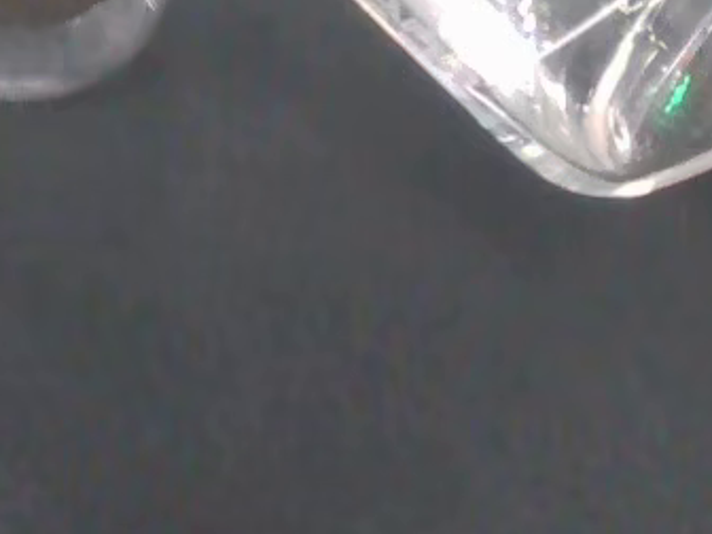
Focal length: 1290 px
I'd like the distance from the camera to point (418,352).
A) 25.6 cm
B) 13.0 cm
A
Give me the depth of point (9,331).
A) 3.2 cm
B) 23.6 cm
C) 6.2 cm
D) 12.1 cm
B
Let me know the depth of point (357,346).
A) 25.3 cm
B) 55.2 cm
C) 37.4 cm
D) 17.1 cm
A
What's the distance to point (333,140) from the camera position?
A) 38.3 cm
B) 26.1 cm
B
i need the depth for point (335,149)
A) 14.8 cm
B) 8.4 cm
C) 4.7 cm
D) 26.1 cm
D
